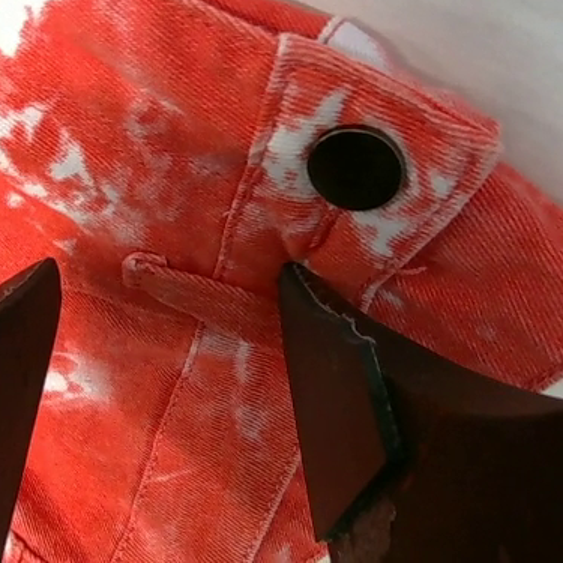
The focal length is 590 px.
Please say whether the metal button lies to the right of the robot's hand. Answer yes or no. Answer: Yes
